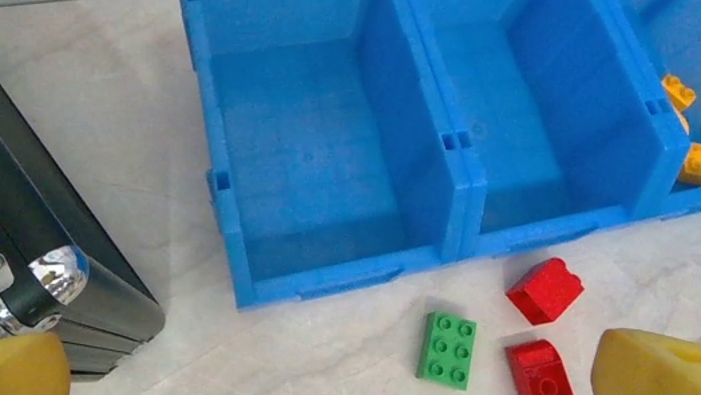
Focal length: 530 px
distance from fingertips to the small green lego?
308 mm
